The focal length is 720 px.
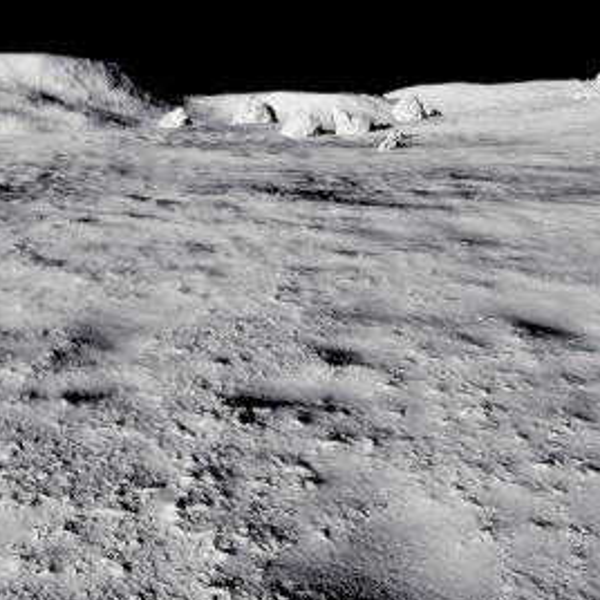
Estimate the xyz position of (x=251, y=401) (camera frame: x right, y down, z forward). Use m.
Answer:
(-0.32, 0.71, 5.38)

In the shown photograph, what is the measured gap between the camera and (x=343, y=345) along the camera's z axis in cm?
639

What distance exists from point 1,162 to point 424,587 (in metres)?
35.4

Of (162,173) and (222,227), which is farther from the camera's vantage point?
(162,173)

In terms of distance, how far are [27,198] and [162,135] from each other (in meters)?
36.3

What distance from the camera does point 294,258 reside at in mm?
9950

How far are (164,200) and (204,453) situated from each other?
13.0 metres

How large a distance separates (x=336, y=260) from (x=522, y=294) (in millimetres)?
2866

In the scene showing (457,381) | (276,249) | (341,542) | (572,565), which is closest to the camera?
(572,565)

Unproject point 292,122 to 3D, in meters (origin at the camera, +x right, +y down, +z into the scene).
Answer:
(-0.45, -12.60, 49.59)

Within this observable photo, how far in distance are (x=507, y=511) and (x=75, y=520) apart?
7.39 feet

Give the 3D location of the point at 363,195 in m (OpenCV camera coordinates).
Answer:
(1.49, -2.43, 16.21)

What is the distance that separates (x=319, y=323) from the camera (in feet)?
23.1

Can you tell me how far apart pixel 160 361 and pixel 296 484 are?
2455mm

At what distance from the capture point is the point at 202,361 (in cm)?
625

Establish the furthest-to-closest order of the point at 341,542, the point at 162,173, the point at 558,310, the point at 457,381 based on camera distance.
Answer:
the point at 162,173, the point at 558,310, the point at 457,381, the point at 341,542

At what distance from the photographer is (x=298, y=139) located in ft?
154

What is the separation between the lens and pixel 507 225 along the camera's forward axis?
38.0ft

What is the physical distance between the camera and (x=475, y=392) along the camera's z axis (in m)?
5.24

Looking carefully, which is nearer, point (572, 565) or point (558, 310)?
point (572, 565)

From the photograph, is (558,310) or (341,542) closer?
(341,542)

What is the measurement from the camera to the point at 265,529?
151 inches

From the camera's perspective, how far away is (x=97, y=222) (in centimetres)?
1389
